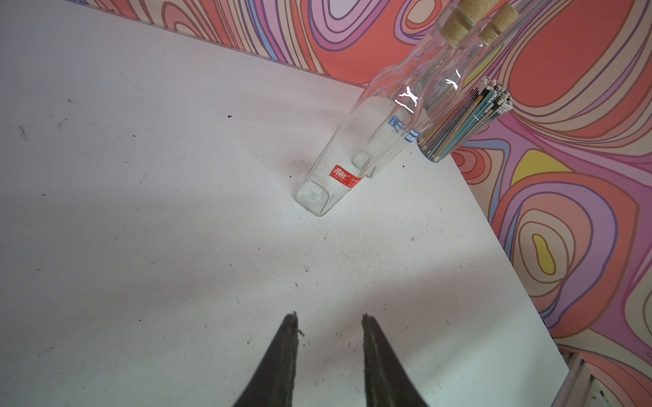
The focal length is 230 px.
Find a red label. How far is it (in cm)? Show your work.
Pixel: (340, 174)
Opposite edges: (332, 170), (356, 184)
Span in pixels = sqrt((356 - 332)**2 + (184 - 170)**2) = 28 px
True span ~ 3.2 cm
Distance = focal length * true span / span in pixels = 230 * 3.2 / 28 = 26.3 cm
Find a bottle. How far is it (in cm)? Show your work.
Pixel: (379, 122)
Opposite edges: (370, 82), (418, 115)
Span in pixels = sqrt((418 - 370)**2 + (115 - 82)**2) = 58 px
True span ~ 5.1 cm
Distance = focal length * true span / span in pixels = 230 * 5.1 / 58 = 20.2 cm
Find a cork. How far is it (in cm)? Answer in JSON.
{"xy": [506, 16], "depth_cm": 24.5}
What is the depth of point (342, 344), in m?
0.08
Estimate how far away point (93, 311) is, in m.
0.19
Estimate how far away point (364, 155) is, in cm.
23.8
